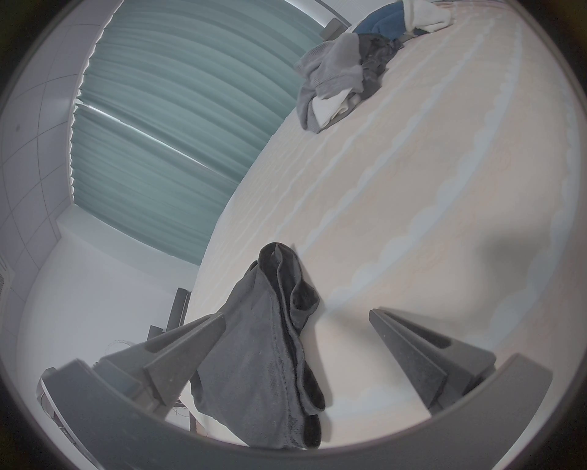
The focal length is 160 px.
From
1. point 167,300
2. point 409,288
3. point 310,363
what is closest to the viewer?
point 409,288

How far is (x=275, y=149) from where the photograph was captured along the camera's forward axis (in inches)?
24.82

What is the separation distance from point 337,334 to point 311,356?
0.030 meters

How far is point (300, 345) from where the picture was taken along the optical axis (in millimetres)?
109

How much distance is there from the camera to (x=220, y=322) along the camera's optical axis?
0.277 ft

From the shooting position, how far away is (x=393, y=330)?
6.3 cm

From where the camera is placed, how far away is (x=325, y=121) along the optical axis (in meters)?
0.255

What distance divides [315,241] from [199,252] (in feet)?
8.182

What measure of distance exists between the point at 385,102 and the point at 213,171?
65.50 inches

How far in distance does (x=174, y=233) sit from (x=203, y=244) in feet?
1.430

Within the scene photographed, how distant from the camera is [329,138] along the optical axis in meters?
0.250

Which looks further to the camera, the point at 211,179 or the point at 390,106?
the point at 211,179

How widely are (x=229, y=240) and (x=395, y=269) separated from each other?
54.7 cm

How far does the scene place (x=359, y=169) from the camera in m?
0.157

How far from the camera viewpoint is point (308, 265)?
161 millimetres

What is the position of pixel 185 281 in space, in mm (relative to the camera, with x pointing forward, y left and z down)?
(2053, 1616, 693)

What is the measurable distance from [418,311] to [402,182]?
96 mm

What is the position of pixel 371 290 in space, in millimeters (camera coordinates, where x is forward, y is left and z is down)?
(99, -54, 38)

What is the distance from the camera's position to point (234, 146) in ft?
4.359

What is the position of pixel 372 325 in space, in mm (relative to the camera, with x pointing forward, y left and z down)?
(88, -51, 58)

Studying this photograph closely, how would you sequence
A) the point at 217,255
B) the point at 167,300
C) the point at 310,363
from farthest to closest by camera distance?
the point at 167,300
the point at 217,255
the point at 310,363

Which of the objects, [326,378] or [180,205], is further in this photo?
[180,205]

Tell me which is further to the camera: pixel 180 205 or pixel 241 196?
pixel 180 205
